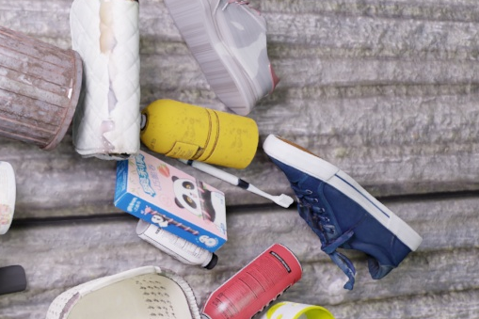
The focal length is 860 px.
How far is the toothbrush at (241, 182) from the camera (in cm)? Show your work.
Edges: (177, 158), (292, 204)
Real span across the view ≈ 16.8 cm
Span in the image = √((292 − 177)² + (204 − 158)²) = 124 px
Depth = focal length × real span ÷ span in the image = 860 × 16.8 ÷ 124 = 116.5 cm
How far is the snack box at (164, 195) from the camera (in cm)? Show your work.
Edges: (116, 172), (226, 226)
Real span across the view ≈ 15.6 cm
Span in the image = √((226 − 116)² + (226 − 172)²) = 123 px
Depth = focal length × real span ÷ span in the image = 860 × 15.6 ÷ 123 = 109.1 cm
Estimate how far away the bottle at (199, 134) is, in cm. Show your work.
Edges: (142, 122), (256, 148)
Real span across the view ≈ 15.1 cm
Span in the image = √((256 − 142)² + (148 − 122)²) = 117 px
Depth = focal length × real span ÷ span in the image = 860 × 15.1 ÷ 117 = 111.0 cm
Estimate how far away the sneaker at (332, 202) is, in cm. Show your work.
Edges: (287, 141), (374, 279)
Real span across the view ≈ 22.7 cm
Span in the image = √((374 − 287)² + (279 − 141)²) = 163 px
Depth = focal length × real span ÷ span in the image = 860 × 22.7 ÷ 163 = 119.8 cm
